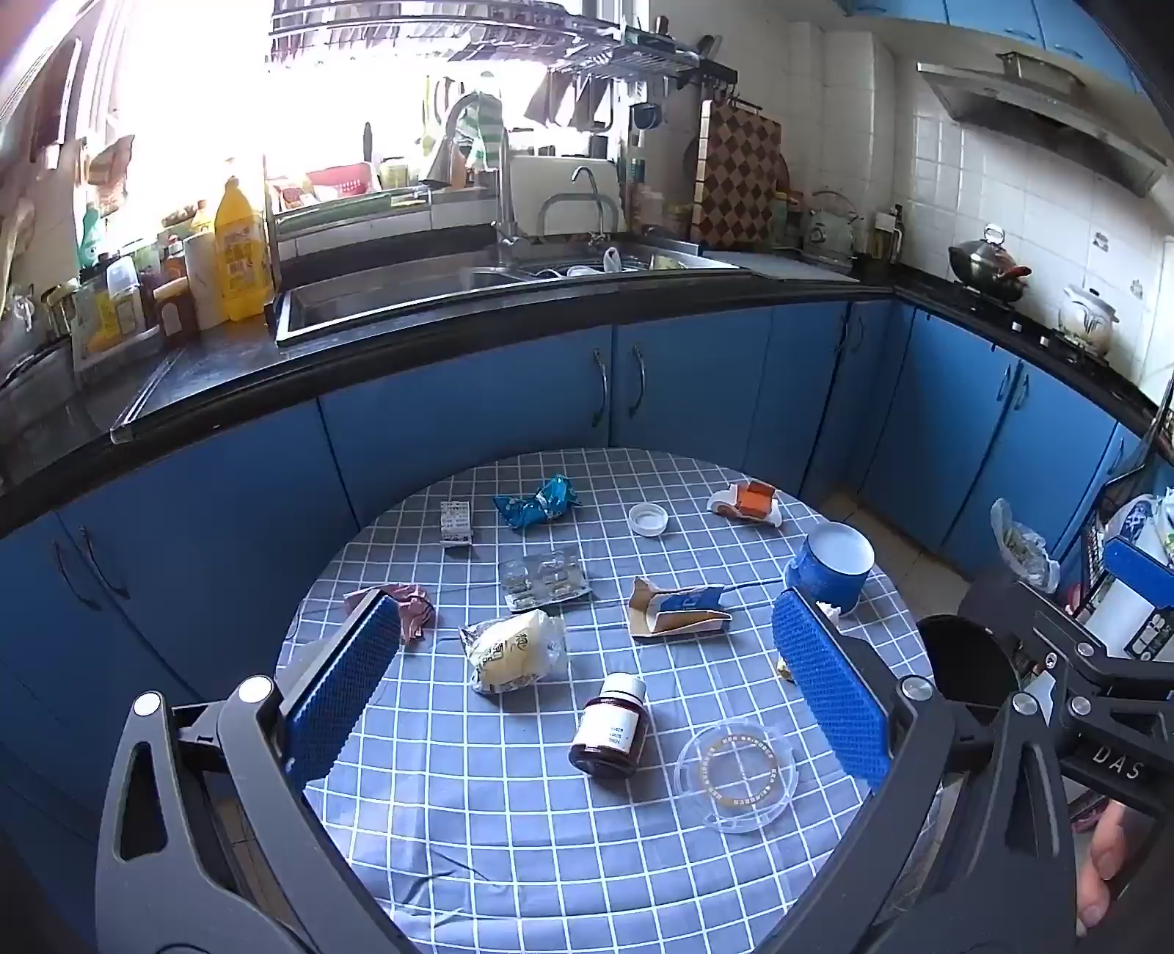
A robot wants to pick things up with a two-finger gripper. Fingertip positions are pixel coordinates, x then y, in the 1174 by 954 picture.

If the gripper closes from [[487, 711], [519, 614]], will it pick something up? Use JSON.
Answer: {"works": true}

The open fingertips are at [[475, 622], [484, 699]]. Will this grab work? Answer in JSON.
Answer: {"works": true}

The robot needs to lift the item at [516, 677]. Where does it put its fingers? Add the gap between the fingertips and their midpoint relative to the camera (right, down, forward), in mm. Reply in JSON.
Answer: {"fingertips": [[504, 613], [520, 703]], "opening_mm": 78, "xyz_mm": [-53, 130, 302]}

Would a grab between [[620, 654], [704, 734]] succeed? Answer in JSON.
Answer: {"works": false, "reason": "slips"}

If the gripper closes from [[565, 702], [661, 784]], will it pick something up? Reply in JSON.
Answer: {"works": true}

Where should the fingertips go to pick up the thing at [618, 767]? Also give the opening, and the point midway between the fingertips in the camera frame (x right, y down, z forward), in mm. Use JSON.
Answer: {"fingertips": [[569, 717], [659, 740]], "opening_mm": 63, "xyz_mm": [18, 171, 268]}

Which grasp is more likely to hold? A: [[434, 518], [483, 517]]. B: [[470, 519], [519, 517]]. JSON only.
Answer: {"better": "A", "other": "finger_hits_object"}

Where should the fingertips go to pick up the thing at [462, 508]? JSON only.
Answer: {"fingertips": [[434, 530], [482, 526]]}

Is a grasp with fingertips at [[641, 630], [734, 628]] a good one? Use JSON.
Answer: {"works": true}

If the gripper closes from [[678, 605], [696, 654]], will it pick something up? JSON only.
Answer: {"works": false, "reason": "blocked"}

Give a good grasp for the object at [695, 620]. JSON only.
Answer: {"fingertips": [[634, 627], [740, 627]]}

